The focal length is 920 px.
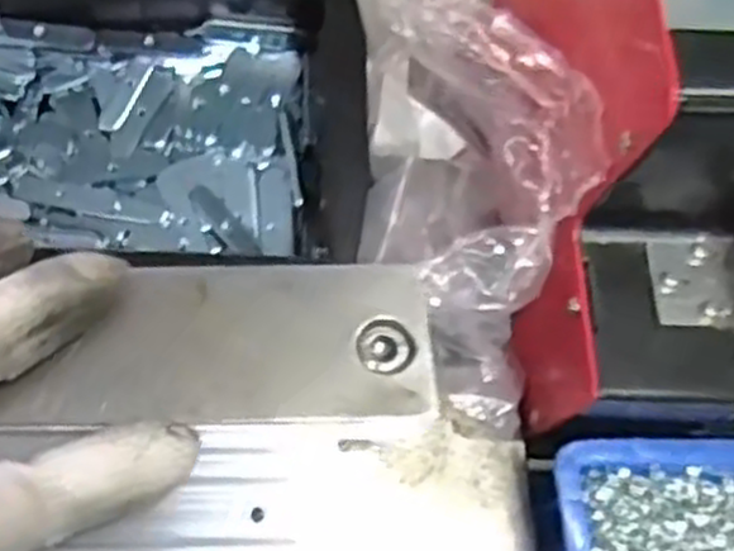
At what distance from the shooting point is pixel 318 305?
0.760ft

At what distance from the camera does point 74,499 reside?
186 mm

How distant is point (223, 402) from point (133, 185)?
16.9 centimetres

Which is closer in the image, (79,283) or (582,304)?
(79,283)

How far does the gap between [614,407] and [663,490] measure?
3.2 centimetres

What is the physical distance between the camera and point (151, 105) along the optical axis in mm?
371

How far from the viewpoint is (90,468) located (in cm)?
18.8

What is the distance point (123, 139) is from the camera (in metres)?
0.37

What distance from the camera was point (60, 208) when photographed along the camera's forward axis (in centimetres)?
35.2

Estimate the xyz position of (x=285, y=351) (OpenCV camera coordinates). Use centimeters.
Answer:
(-2.1, 1.9, 22.6)

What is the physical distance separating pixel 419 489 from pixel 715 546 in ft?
0.30

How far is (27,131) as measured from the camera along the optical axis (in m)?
0.37

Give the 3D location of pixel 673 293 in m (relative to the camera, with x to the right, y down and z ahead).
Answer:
(0.088, 0.005, 0.300)

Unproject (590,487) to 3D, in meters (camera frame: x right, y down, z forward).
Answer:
(0.067, 0.066, 0.310)

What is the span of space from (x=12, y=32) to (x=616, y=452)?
0.28 m

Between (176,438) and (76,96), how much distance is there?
22.0 cm

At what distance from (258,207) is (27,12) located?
133 mm

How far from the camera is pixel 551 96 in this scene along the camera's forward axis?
29.0cm

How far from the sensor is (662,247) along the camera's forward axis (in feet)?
1.01
